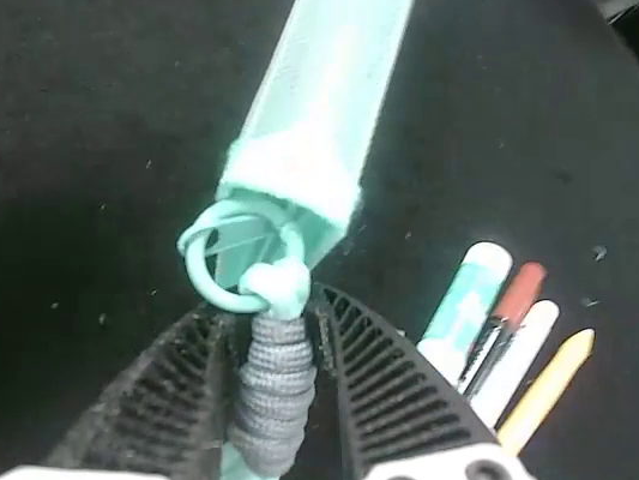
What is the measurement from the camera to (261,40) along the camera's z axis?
0.254 meters

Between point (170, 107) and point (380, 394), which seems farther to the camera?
point (170, 107)

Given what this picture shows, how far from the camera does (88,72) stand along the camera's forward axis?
8.47 inches

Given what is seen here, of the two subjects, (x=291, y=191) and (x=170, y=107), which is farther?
(x=170, y=107)

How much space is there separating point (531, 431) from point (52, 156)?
0.731 ft

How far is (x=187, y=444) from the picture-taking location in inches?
3.38

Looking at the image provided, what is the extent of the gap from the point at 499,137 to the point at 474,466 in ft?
0.813

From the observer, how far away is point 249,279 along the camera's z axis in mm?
115

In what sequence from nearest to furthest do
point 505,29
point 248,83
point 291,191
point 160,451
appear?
point 160,451
point 291,191
point 248,83
point 505,29

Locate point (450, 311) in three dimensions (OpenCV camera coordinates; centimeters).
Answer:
(5.6, 3.0, 23.2)

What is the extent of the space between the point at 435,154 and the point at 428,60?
58mm

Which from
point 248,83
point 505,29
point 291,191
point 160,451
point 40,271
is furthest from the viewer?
point 505,29

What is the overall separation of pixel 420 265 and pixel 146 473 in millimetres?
182

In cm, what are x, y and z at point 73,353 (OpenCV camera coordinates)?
(-8.0, 3.7, 18.0)

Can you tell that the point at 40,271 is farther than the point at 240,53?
No

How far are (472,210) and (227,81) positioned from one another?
0.134m

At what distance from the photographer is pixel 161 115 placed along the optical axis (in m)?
0.222

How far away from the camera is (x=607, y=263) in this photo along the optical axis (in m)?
0.300

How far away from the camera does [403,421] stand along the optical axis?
89mm

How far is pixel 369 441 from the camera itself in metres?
0.085

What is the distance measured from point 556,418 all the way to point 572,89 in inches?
8.02

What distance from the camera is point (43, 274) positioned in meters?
0.184

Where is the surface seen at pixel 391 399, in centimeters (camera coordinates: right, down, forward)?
(1.2, 2.7, 9.3)
